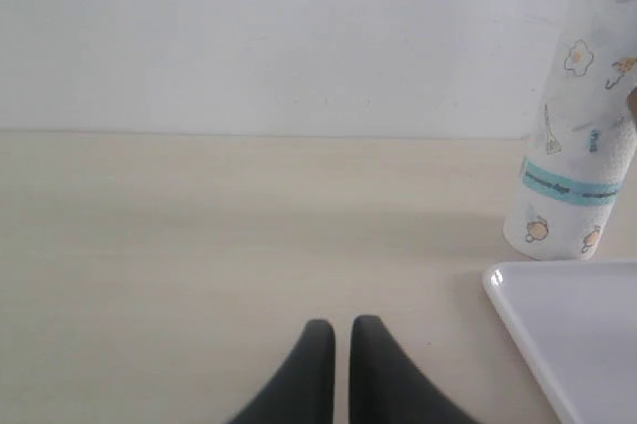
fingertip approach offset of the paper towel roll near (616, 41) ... 302 millimeters
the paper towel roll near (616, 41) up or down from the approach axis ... up
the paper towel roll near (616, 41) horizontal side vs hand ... right
